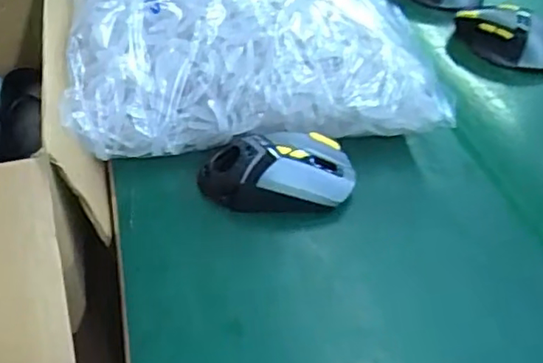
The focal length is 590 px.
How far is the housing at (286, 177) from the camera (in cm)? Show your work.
Edge pixels: (197, 177), (356, 177)
True span ~ 12.6 cm
Span in pixels = 356 - 197 = 159 px
Distance = focal length * true span / span in pixels = 590 * 12.6 / 159 = 46.8 cm
